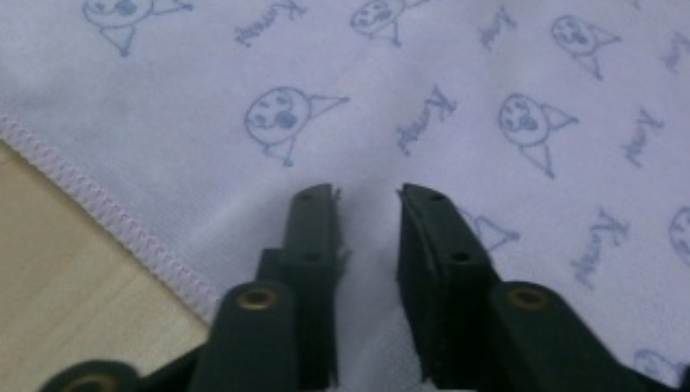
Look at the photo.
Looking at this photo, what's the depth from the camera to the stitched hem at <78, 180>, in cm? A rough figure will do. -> 9 centimeters or so.
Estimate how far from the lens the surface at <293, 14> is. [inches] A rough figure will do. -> The depth is 6 inches.
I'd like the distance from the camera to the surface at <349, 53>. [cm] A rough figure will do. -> Somewhere near 15 centimeters.
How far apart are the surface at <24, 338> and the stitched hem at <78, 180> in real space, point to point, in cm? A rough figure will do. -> ~3 centimeters
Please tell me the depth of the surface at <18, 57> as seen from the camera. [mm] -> About 105 millimeters from the camera.
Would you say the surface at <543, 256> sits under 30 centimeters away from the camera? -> Yes.
